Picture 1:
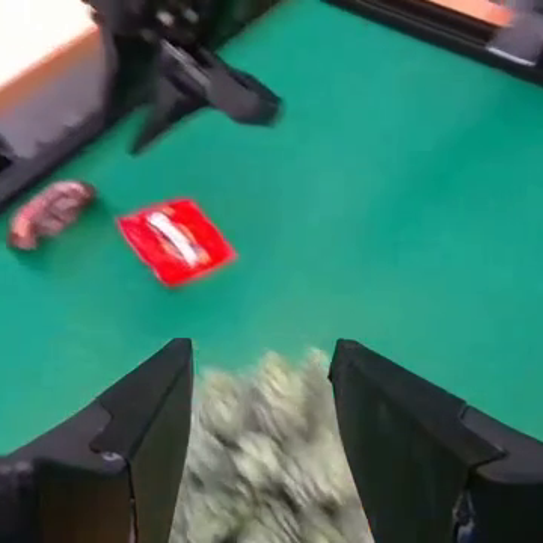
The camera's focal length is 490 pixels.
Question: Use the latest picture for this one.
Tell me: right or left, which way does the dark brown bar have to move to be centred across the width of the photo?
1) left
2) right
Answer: 2)

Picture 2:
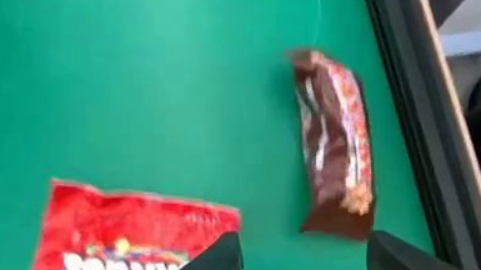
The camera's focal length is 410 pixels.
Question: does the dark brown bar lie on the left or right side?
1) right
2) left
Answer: 1)

